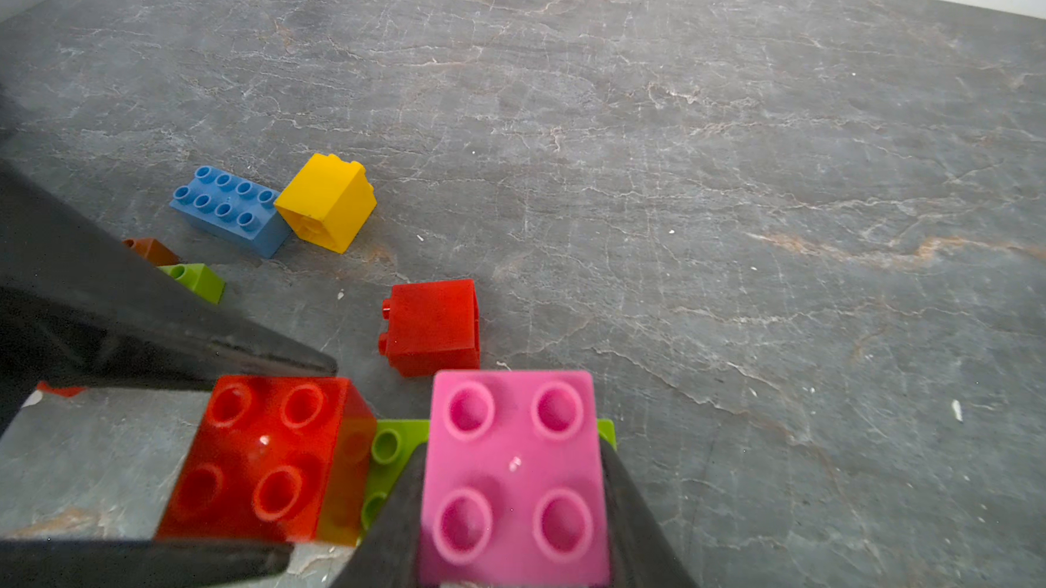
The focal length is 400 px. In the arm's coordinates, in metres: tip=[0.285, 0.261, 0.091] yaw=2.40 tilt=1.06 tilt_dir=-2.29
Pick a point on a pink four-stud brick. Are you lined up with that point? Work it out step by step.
Pink four-stud brick: pixel (512, 478)
Spot straight below the gripper: (513, 462)
Gap right in the picture ≈ 0.000 m
Gap up in the picture ≈ -0.005 m
Picture right, in the arm's axes = (cos(yaw), sin(yaw)) = (cos(2.40), sin(2.40)) = (-0.737, 0.675)
Picture up, in the arm's axes = (-sin(yaw), cos(yaw)) = (-0.675, -0.737)
Move = gap right × picture right + gap up × picture up = 0.000 × (-0.737, 0.675) + (-0.005) × (-0.675, -0.737) = (0.003, 0.004) m
Target = tip + move = (0.285, 0.261) + (0.003, 0.004) = (0.288, 0.265) m
Length of the move = √(0.003² + 0.004²) = 0.005 m
Lined up (within 0.02 m)? 0.005 < 0.02, so yes
